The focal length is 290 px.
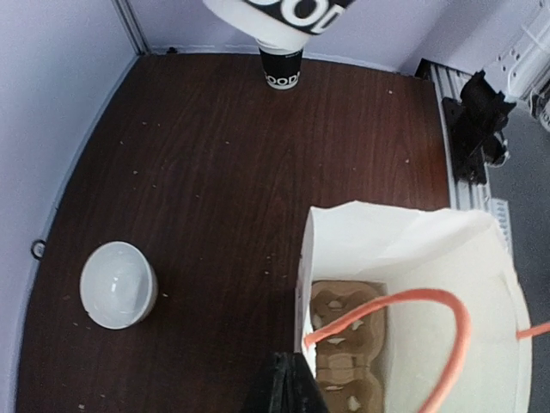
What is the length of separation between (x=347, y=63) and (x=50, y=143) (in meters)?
0.662

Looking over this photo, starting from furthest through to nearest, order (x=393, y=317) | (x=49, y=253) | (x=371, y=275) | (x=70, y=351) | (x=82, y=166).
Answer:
(x=82, y=166), (x=49, y=253), (x=70, y=351), (x=393, y=317), (x=371, y=275)

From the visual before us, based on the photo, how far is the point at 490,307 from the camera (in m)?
0.139

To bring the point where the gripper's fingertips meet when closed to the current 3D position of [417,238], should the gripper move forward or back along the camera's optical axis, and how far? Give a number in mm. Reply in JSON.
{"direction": "forward", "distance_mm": 78}

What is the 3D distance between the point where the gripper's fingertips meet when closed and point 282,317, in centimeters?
29.0

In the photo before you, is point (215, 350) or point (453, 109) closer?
point (215, 350)

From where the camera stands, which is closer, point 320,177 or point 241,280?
point 241,280

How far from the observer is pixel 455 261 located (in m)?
0.180

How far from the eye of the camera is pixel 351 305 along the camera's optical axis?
14.04 inches

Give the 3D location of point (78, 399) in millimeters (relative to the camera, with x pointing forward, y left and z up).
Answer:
(317, 326, -295)

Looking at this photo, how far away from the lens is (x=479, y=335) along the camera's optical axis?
0.147m

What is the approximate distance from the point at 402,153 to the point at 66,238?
24.15 inches

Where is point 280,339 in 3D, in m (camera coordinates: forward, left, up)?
(0.359, 0.003, -0.164)

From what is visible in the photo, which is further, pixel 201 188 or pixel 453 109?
pixel 453 109

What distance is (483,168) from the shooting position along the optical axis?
436 mm

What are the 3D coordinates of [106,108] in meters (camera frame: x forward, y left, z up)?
(0.530, 0.389, 0.234)

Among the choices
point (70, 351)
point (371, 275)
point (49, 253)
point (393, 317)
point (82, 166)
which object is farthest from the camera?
point (82, 166)

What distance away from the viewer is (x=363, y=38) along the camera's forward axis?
542mm

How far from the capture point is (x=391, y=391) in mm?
283

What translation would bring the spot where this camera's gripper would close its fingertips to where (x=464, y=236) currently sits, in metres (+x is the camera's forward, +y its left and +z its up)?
(0.066, -0.114, 0.040)

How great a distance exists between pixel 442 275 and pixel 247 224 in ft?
0.933

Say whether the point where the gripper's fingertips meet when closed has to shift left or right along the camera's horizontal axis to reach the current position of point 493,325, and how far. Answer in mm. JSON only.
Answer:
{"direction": "right", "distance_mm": 127}

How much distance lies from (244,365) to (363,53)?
2.168 feet

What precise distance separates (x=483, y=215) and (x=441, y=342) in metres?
0.134

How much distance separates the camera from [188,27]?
22.72 inches

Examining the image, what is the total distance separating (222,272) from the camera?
395 millimetres

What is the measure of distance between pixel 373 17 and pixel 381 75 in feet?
0.422
